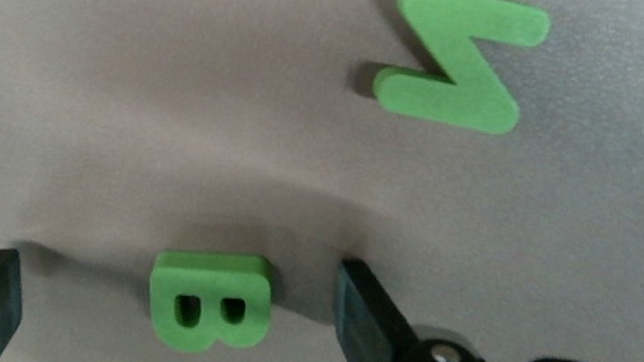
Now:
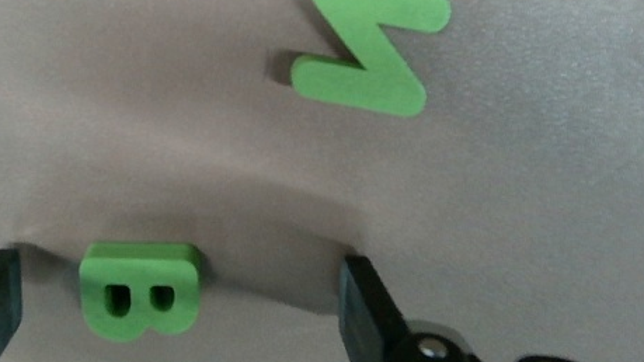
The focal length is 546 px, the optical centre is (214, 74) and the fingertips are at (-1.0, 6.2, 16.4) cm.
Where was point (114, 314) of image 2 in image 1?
[183, 325]
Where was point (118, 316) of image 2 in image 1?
[187, 327]
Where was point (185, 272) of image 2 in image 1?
[258, 285]
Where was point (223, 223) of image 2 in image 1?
[297, 237]
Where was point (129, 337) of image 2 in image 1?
[198, 348]
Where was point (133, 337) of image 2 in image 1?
[202, 348]
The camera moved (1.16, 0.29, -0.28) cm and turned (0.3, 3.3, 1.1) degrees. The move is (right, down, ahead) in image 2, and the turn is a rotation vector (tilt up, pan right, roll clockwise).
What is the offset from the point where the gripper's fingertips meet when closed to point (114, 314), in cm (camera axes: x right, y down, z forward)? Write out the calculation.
Match in image 1: (183, 325)
Lens distortion: small
Without the rotation = (183, 325) rotated by (-0.3, -3.3, -1.1) degrees = (156, 331)
Disparity in x = 156 - 114 = 42 px
Pixels from centre = 156 - 214 = -58 px
Depth = (focal length × move right - pixels from centre × move ahead) / disparity = (546 × 1.16 - (-58) × (-0.28)) / 42 = (633.36 - 16.24) / 42 = 617.12 / 42 = 14.7 cm
Right of the camera = (x - centre x) × depth / focal length = (114 - 214) × 14.7 / 546 = -2.7 cm
Down from the camera = (y - centre y) × depth / focal length = (314 - 74) × 14.7 / 546 = 6.5 cm
From the fingertips = (right, down, depth) - fingertips = (-2.7, 6.5, 14.7) - (-1.0, 6.2, 16.4) = (-1.7, 0.3, -1.7) cm
Would closing now pinch that exact spot? yes
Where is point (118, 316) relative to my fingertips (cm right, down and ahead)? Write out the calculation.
Match in image 1: (187, 327)
Lens distortion: small
Without the rotation = (187, 327) rotated by (-0.3, -3.3, -1.1) degrees = (160, 332)
Disparity in x = 160 - 118 = 42 px
Pixels from centre = 160 - 214 = -54 px
Depth = (focal length × move right - pixels from centre × move ahead) / disparity = (546 × 1.16 - (-54) × (-0.28)) / 42 = (633.36 - 15.12) / 42 = 618.24 / 42 = 14.7 cm
Right of the camera = (x - centre x) × depth / focal length = (118 - 214) × 14.7 / 546 = -2.6 cm
Down from the camera = (y - centre y) × depth / focal length = (316 - 74) × 14.7 / 546 = 6.5 cm
From the fingertips = (right, down, depth) - fingertips = (-2.6, 6.5, 14.7) - (-1.0, 6.2, 16.4) = (-1.6, 0.3, -1.7) cm
Would closing now pinch that exact spot? yes
